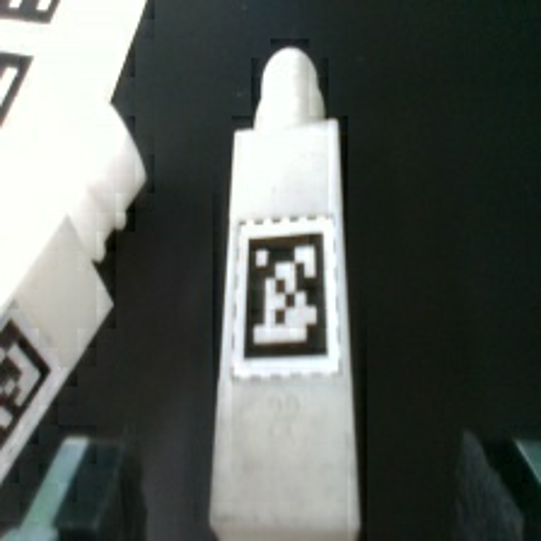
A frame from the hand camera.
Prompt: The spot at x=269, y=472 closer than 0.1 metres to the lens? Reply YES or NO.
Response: YES

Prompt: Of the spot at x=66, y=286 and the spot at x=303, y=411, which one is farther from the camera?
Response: the spot at x=66, y=286

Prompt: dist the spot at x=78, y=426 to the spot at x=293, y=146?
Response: about 0.085 metres

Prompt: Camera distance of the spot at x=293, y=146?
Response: about 0.109 metres

